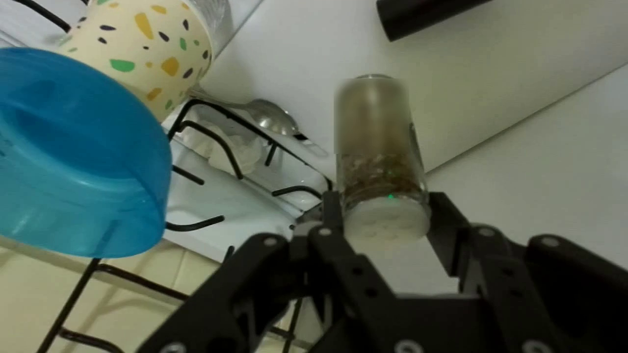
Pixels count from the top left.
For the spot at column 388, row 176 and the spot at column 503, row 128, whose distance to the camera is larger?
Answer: The spot at column 503, row 128.
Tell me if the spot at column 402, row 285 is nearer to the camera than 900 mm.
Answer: Yes.
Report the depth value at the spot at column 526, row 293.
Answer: Approx. 88 mm.
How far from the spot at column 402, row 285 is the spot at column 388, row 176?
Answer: Approx. 305 mm.
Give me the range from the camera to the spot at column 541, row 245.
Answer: Approx. 116 mm.
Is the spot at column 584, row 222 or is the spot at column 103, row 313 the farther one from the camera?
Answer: The spot at column 103, row 313.
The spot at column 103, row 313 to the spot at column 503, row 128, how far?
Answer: Approx. 523 mm.
